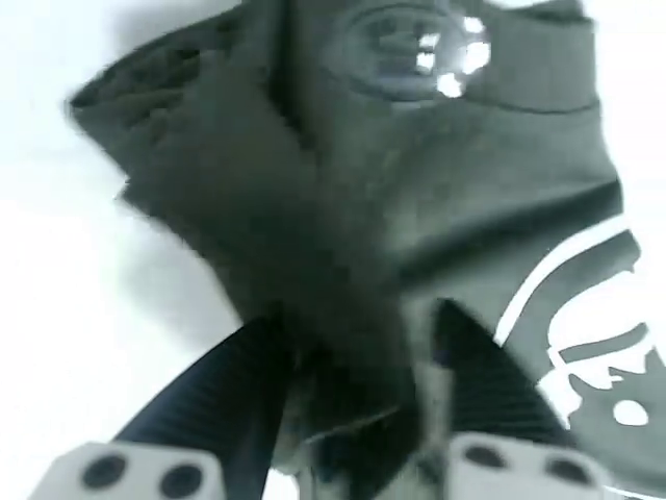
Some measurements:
**Question:** Can you tell how far point 206,273 is from the camera? Tell me briefly.
**Answer:** 15.6 cm, roughly.

**Question:** Can you tell how far point 597,340 is from the camera? Tell me briefly.
**Answer:** 17.1 cm, roughly.

**Question:** Can you tell how far point 201,385 is from the camera? Tell me briefly.
**Answer:** 9.7 cm, roughly.

